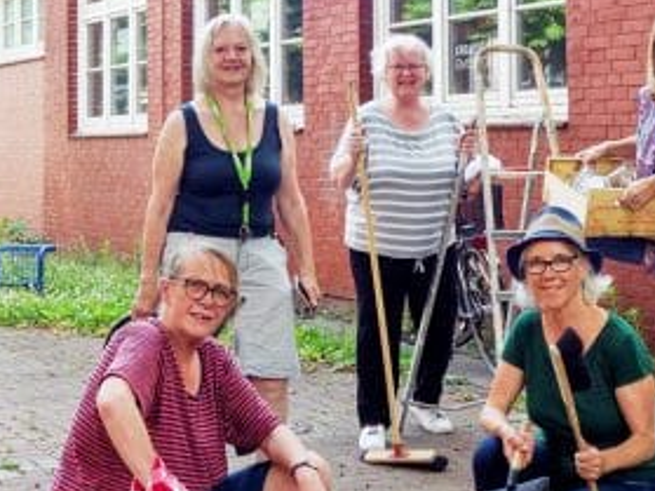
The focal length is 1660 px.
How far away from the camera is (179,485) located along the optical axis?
4167mm

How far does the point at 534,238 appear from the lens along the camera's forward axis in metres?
4.92

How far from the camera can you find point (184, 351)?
4.41 m

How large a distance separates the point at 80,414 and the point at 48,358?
7633 mm

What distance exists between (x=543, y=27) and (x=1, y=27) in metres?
15.7

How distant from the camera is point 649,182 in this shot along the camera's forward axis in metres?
6.44

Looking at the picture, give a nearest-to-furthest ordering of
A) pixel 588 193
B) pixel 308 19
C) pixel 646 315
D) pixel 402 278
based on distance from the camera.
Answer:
pixel 588 193 → pixel 402 278 → pixel 646 315 → pixel 308 19

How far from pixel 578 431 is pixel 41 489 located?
301 centimetres

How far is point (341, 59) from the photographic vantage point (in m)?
13.8

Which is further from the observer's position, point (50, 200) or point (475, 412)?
point (50, 200)

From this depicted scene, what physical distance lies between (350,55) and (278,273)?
7.64 meters

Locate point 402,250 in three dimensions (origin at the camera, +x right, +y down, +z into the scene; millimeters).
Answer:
(348, 22, 7692)

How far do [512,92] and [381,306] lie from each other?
4.48m

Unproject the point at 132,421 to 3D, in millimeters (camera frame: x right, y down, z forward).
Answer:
(-486, 440, 4176)

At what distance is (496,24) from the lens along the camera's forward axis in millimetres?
11859

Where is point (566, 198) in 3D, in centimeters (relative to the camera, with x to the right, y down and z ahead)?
(96, -19, 659)

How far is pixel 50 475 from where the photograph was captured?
744 centimetres

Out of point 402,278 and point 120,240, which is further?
point 120,240

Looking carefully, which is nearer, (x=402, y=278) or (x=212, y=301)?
(x=212, y=301)

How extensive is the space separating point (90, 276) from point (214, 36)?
39.1ft

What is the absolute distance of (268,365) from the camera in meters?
6.07

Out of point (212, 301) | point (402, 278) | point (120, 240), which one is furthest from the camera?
point (120, 240)

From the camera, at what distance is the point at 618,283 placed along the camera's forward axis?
10.0 meters
